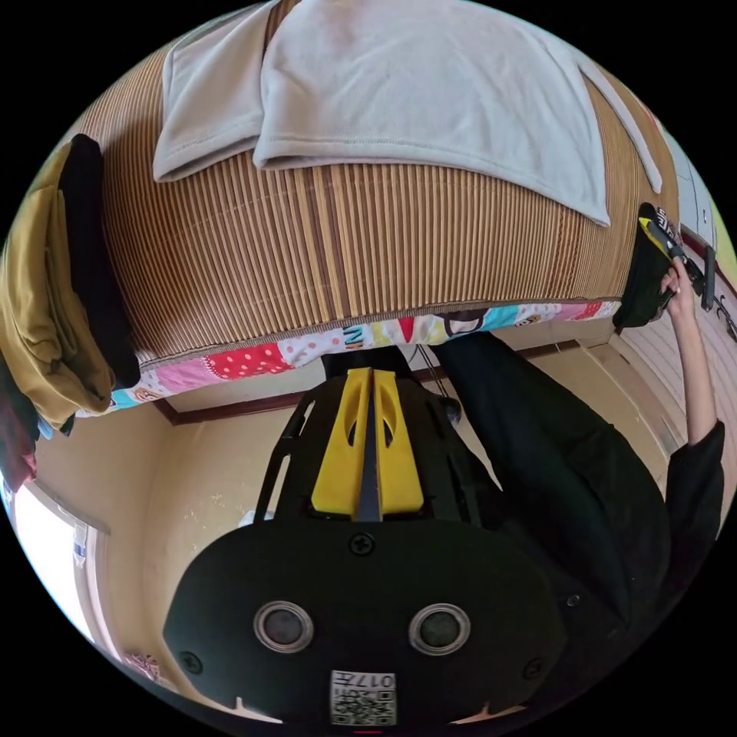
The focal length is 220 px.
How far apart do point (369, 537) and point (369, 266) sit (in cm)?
25.5

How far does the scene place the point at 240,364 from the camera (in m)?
0.301

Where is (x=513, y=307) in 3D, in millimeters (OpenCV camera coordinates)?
(240, -116, 310)

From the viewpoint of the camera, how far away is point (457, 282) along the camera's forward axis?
0.877ft

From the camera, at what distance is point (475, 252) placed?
0.792ft

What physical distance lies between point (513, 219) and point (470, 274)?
0.340 feet

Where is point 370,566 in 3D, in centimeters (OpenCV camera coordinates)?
(-0.1, 4.7, 4.1)

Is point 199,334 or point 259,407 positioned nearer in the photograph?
point 199,334

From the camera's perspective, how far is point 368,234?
211 mm

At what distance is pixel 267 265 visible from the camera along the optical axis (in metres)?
0.213

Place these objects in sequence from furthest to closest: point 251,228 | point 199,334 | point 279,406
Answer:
point 279,406, point 199,334, point 251,228

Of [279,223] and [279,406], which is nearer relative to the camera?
[279,223]

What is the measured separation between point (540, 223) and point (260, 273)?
1.281 feet

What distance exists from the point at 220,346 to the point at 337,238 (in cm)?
22.0

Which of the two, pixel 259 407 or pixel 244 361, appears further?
pixel 259 407

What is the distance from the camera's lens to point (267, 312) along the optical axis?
0.821 feet

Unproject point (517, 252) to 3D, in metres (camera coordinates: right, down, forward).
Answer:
(0.209, -0.178, 0.242)

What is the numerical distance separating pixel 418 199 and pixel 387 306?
0.458 ft

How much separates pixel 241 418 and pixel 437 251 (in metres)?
1.237

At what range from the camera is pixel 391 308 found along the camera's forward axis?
280 mm

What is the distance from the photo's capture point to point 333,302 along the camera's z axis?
0.261m

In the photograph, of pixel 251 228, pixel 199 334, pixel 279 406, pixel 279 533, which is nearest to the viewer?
pixel 279 533

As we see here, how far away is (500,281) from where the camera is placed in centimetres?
27.3
